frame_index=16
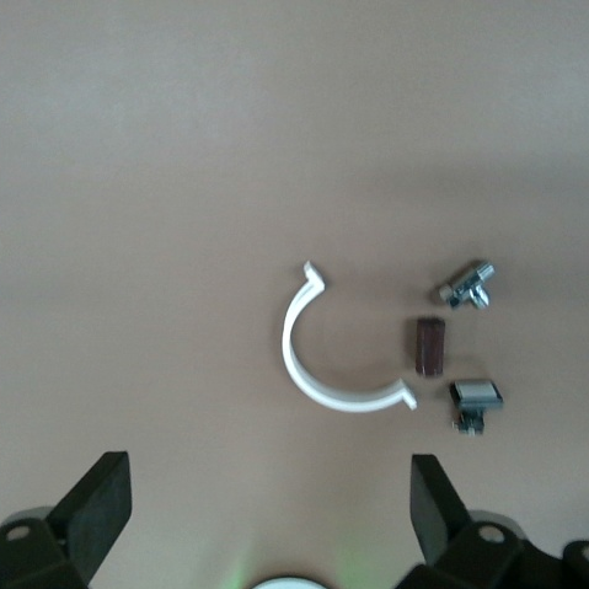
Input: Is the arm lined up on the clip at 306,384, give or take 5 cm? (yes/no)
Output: No.
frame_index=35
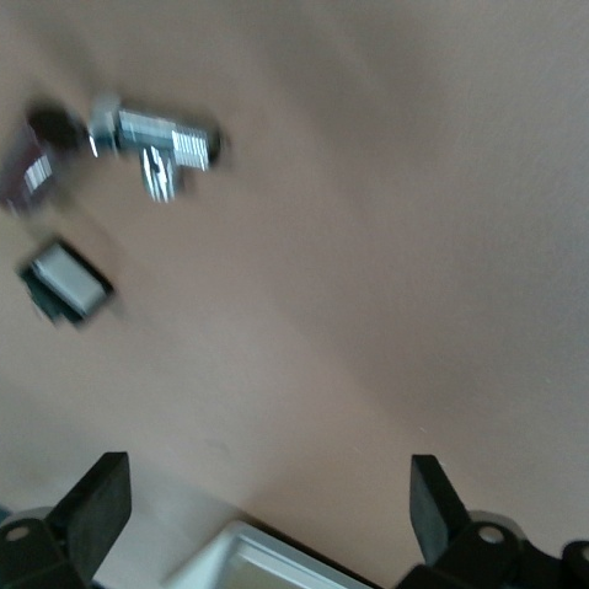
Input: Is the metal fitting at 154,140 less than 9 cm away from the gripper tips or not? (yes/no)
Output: No.
